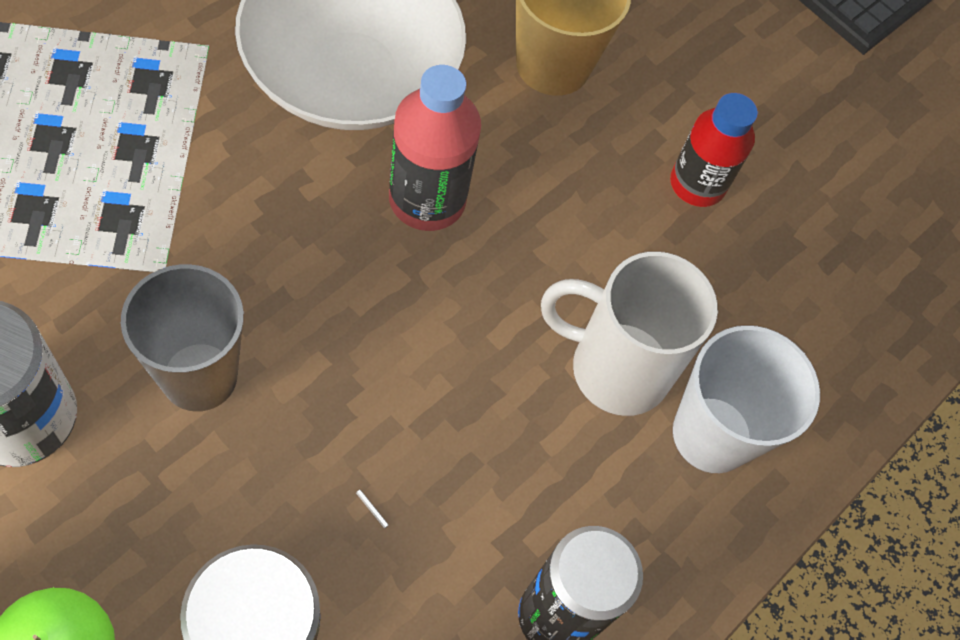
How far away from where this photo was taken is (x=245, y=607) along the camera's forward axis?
69.5cm

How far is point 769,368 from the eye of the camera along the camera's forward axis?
0.77 metres

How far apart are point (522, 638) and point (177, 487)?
25.2 centimetres

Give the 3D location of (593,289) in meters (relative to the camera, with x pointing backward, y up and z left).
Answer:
(-0.748, 0.020, -0.076)

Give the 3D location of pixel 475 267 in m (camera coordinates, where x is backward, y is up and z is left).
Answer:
(-0.856, 0.040, 0.003)

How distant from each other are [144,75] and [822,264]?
1.838 ft

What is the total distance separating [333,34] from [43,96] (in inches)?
9.21

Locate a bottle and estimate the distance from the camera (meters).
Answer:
(434, 151), 0.772 meters

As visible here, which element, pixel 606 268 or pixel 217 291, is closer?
pixel 217 291

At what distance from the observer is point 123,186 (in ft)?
2.79

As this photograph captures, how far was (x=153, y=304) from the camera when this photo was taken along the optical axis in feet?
2.41

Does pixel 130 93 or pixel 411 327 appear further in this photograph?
pixel 130 93

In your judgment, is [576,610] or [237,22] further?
[237,22]

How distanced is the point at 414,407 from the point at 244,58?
0.972ft

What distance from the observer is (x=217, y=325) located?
77.1cm

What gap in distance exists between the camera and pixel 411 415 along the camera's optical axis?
2.619 feet

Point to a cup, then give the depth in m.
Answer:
[744, 399], 0.812 m

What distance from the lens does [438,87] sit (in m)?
0.75

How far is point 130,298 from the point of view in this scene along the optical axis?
2.317ft
